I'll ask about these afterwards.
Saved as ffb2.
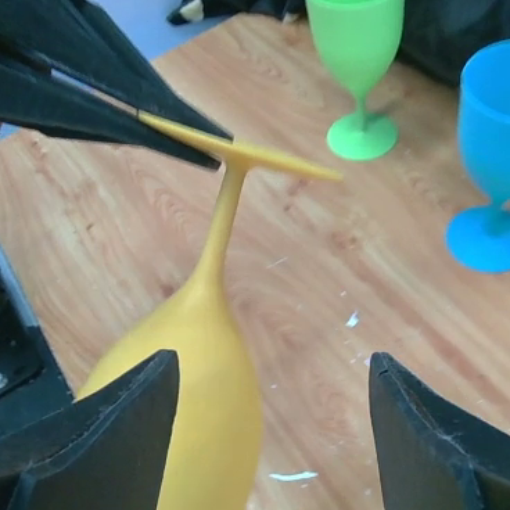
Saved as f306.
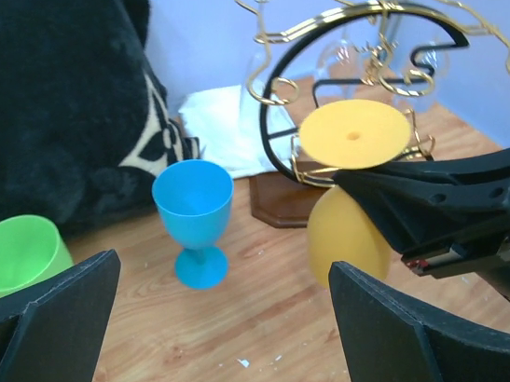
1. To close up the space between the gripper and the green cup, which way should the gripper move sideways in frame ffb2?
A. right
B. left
A
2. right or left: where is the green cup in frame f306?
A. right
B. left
B
